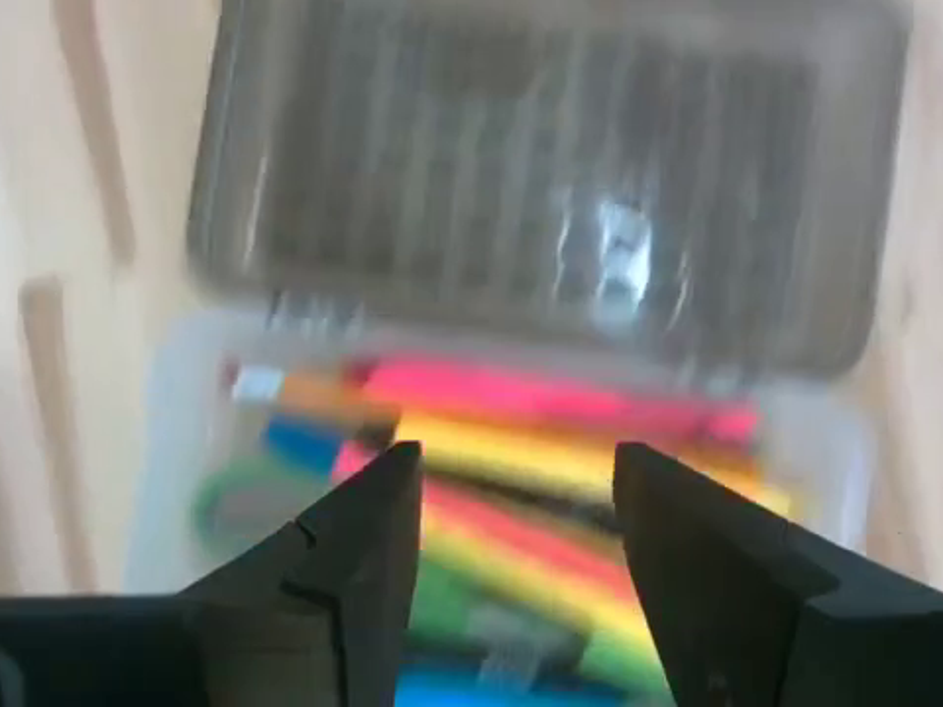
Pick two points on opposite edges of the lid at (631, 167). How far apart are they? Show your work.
True span ≈ 25.5 cm
Edges: (205, 119), (886, 197)
Span in pixels = √((886 − 205)² + (197 − 119)²) = 685 px
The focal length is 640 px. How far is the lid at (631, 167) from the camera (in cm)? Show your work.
Depth = focal length × true span ÷ span in pixels = 640 × 25.5 ÷ 685 = 23.8 cm
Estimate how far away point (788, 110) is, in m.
0.238
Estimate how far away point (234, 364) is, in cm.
22.9
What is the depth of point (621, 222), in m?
0.235
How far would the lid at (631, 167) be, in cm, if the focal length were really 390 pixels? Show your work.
Depth = focal length × true span ÷ span in pixels = 390 × 25.5 ÷ 685 = 14.5 cm
